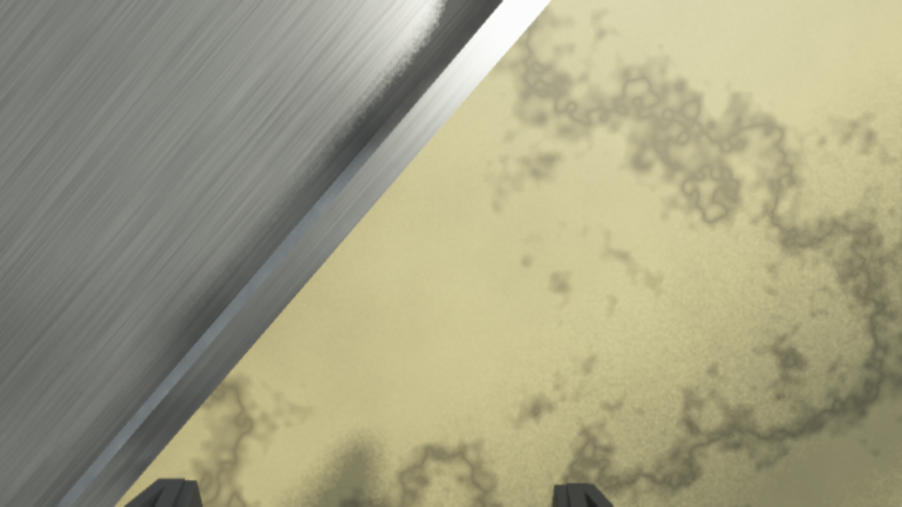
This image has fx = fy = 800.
you need to point at point (238, 120) - up or down in your camera picture? Up
What's the sideways correction so the jaws line up with point (711, 234)? Roughly is fine. Right 8 cm
L/R offset to point (584, 404) from the tips? Roughly is fine. Right 5 cm
lateral delta fingertips to point (238, 120)
Roughly is fine. Left 4 cm
